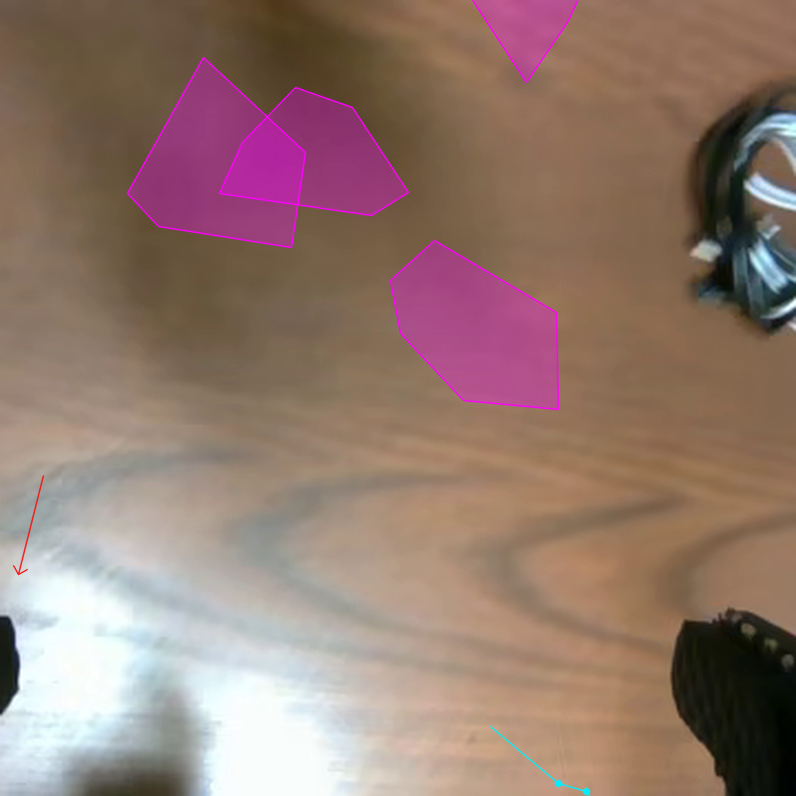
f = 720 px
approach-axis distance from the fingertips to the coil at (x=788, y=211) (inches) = 11.7
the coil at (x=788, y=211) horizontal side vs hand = right
